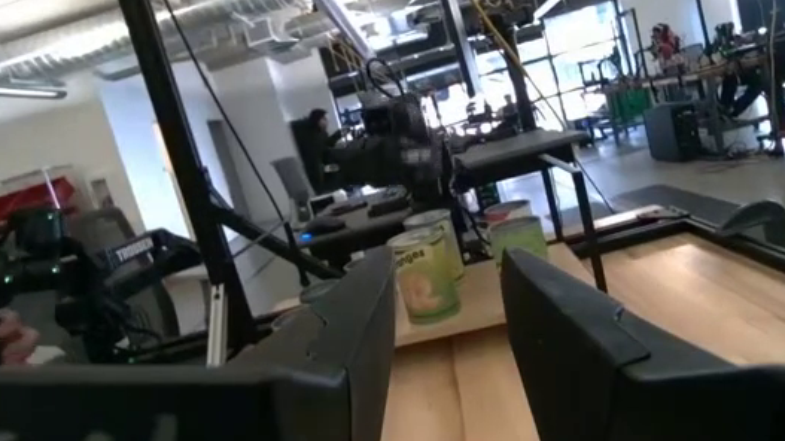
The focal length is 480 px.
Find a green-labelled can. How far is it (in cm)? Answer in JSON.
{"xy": [517, 233], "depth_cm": 55.0}
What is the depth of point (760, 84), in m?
4.19
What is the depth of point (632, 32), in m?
5.35
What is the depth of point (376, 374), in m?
0.08
